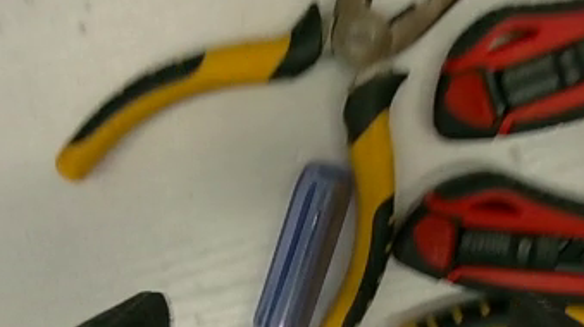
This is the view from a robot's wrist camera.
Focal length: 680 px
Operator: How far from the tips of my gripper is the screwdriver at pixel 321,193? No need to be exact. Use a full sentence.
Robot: Measured at the fingertips, my distance to the screwdriver at pixel 321,193 is 0.07 m.
